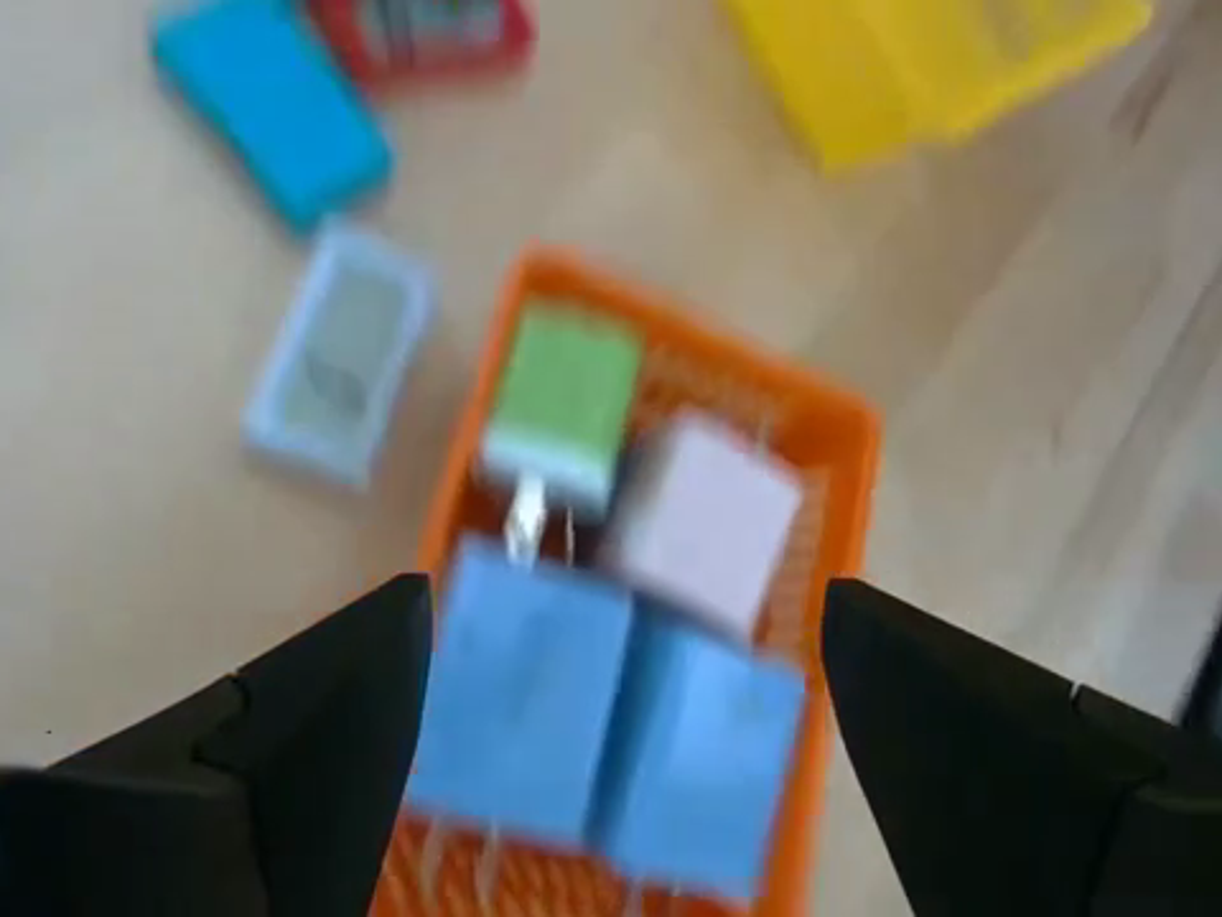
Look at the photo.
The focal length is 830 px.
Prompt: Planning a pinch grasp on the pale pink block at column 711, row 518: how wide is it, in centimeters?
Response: I'd estimate 4 centimetres.

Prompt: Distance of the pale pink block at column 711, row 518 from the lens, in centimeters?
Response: Roughly 21 centimetres from the viewpoint.

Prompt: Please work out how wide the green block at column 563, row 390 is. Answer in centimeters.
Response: Around 3 centimetres across.

